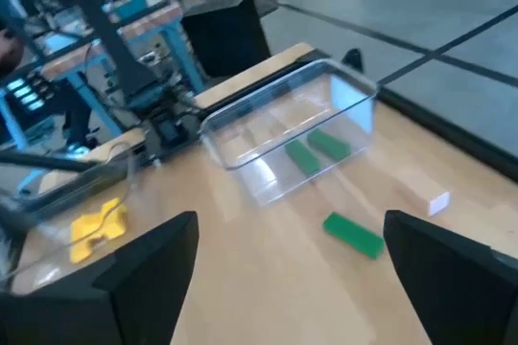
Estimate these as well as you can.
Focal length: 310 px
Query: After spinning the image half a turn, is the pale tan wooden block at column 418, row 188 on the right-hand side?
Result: no
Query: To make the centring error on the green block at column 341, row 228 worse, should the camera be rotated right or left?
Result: left
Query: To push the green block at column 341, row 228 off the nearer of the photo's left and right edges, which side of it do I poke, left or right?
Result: left
